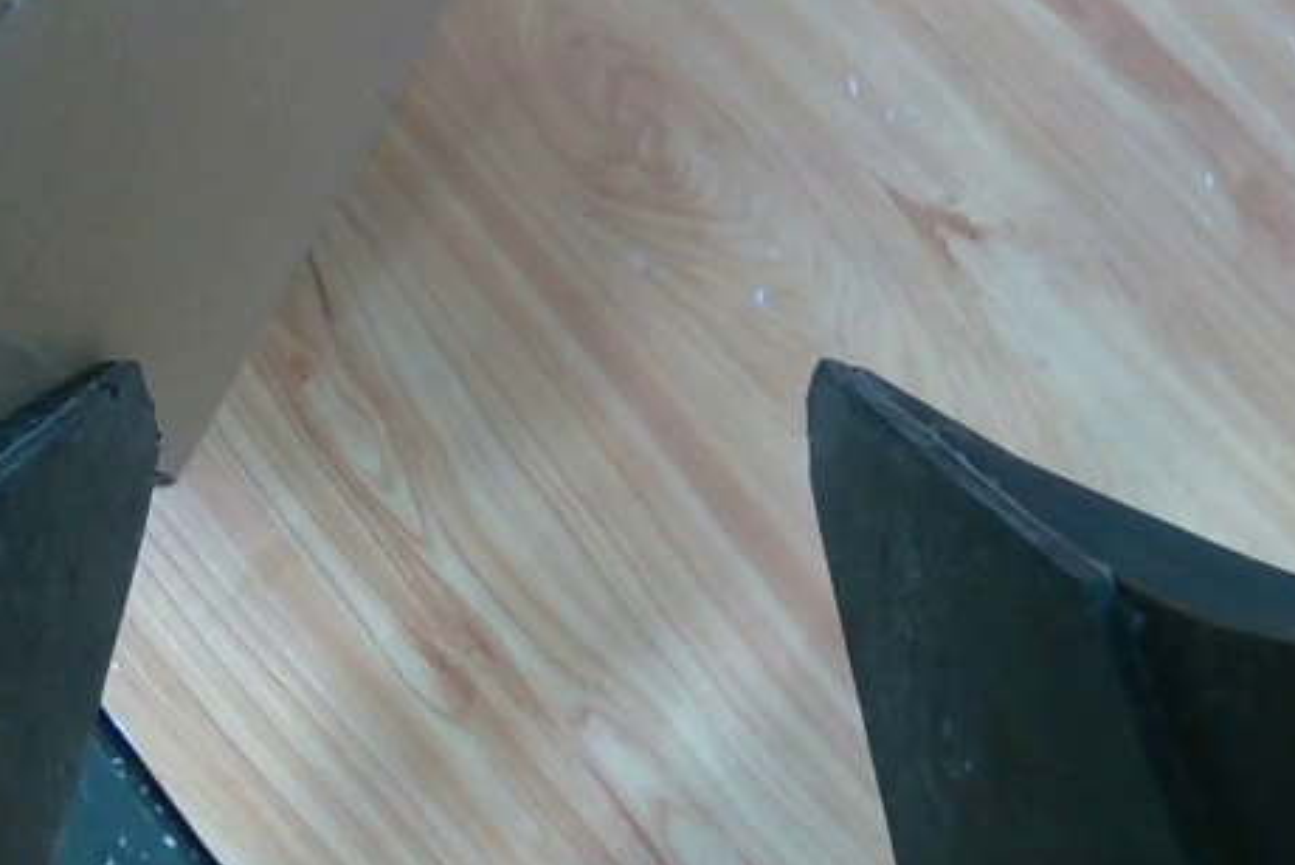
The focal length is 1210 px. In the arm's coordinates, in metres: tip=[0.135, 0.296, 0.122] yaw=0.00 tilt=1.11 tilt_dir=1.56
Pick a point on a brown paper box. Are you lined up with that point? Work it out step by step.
Brown paper box: pixel (49, 212)
Going straight down, the gripper lands at: (451, 463)
Offset right in the image ≈ -0.038 m
Offset up in the image ≈ 0.015 m
Image right, in the arm's axes = (cos(yaw), sin(yaw)) = (cos(0.00), sin(0.00)) = (1.000, 0.000)
Image up, in the arm's axes = (-sin(yaw), cos(yaw)) = (0.000, 1.000)
Move = offset right × image right + offset up × image up = -0.038 × (1.000, 0.000) + 0.015 × (0.000, 1.000) = (-0.038, 0.015) m
New position = tip + move = (0.135, 0.296) + (-0.038, 0.015) = (0.097, 0.311) m
Length of the move = √((-0.038)² + 0.015²) = 0.041 m
Lined up (within 0.02 m)? 0.041 ≥ 0.02, so no
